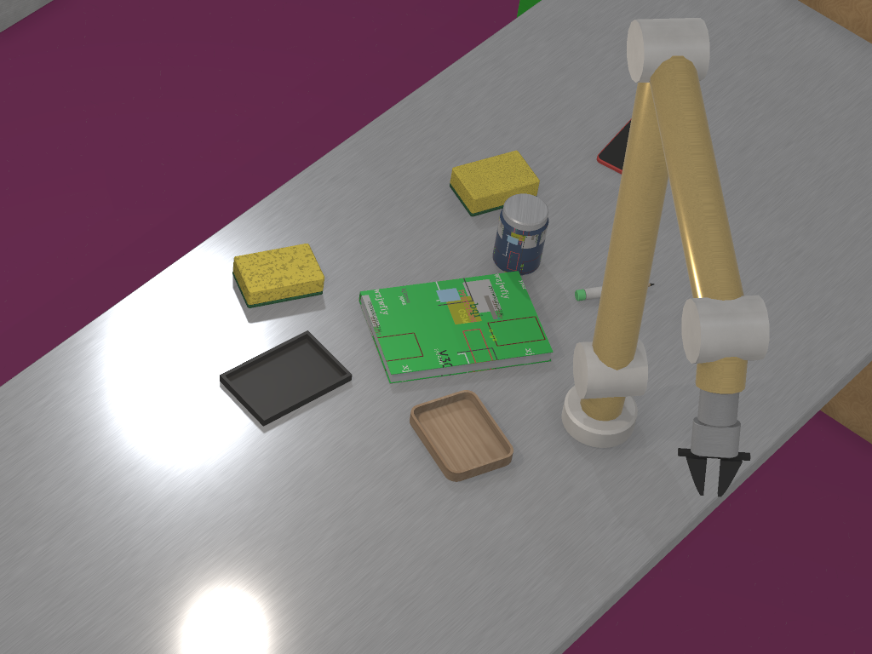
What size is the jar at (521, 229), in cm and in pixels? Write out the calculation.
Real span ≈ 11.3 cm
Edge pixels: (514, 271), (528, 194)
Span in the image = √((528 − 514)² + (271 − 194)²) = 78 px
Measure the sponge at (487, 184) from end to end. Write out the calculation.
Real span ≈ 12.0 cm
Edge pixels: (455, 194), (533, 172)
Span in the image = √((533 − 455)² + (194 − 172)²) = 81 px
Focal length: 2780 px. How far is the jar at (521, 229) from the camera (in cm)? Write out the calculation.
Depth = focal length × real span / span in the image = 2780 × 11.3 / 78 = 402.7 cm
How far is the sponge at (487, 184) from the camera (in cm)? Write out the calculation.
Depth = focal length × real span / span in the image = 2780 × 12.0 / 81 = 411.9 cm
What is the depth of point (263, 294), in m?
3.89
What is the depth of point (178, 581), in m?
3.55
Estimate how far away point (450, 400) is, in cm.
381.0
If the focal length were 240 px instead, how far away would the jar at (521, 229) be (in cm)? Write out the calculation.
Depth = focal length × real span / span in the image = 240 × 11.3 / 78 = 34.8 cm
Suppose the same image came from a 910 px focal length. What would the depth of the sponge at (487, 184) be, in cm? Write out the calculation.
Depth = focal length × real span / span in the image = 910 × 12.0 / 81 = 134.8 cm
